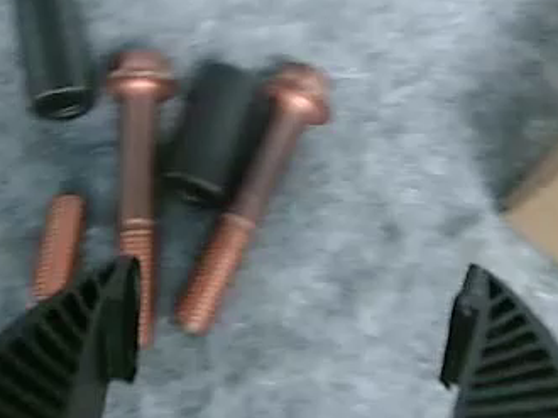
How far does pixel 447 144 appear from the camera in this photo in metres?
0.209

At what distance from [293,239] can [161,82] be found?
52 mm

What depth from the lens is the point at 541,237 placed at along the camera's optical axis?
0.649 feet

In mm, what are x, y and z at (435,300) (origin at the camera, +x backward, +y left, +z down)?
(-194, -38, 22)

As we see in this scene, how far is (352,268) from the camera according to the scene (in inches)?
7.62

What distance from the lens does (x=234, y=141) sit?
186 mm

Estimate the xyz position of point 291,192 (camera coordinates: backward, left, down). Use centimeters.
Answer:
(-19.8, -0.3, -0.4)

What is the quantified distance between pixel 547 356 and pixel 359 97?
0.118 m

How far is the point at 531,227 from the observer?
0.648 feet

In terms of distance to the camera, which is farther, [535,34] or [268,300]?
[535,34]

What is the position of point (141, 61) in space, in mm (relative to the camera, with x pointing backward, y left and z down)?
(-188, 35, -37)

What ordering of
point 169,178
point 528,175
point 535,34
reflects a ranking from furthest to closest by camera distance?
point 535,34, point 528,175, point 169,178

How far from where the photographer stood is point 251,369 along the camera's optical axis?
0.182 meters

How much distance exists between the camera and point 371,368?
18.7 centimetres

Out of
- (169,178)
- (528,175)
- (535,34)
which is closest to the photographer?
(169,178)

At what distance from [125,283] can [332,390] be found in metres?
0.079

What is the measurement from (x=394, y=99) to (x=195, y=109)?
0.189 feet

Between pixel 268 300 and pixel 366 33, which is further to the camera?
pixel 366 33

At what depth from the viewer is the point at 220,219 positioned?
0.613ft

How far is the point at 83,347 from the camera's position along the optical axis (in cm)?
10.6

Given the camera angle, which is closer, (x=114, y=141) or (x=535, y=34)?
(x=114, y=141)

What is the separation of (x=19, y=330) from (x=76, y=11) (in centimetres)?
11.6
